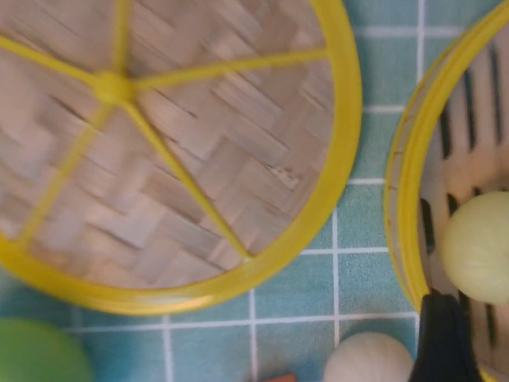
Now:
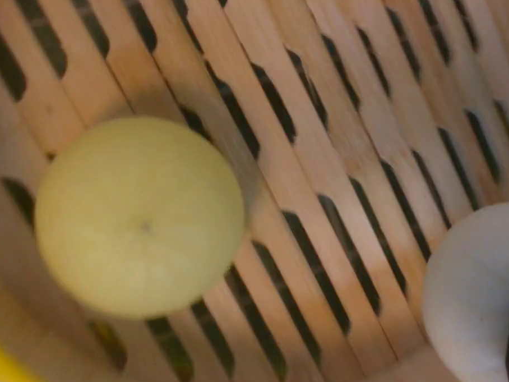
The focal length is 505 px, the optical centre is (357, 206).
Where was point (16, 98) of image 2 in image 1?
[444, 158]
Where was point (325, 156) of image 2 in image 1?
out of view
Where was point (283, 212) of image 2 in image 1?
out of view
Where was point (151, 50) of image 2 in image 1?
out of view
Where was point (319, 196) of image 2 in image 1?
out of view
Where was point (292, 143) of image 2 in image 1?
out of view
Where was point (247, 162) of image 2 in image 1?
out of view
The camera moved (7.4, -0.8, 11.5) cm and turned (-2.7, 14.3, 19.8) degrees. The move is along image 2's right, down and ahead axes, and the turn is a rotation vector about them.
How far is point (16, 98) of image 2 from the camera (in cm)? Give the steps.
Match in image 1: (444, 158)
Lens distortion: small
Corrected for the turn = (444, 158) rotated by (2.7, -14.3, -19.8) degrees = (294, 130)
Parallax in x = 294 − 16 = 278 px
Pixels from centre = 294 − 357 = -63 px
Depth = (focal length × move right − pixels from centre × move ahead) ÷ parallax = (505 × 7.4 − (-63) × 11.5) ÷ 278 = (3737 − (-724.5)) ÷ 278 = 4461.5 ÷ 278 = 16.0 cm
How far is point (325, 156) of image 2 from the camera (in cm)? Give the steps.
Match in image 1: out of view, so can't triangulate
Depth by eye ≈ 19.9 cm
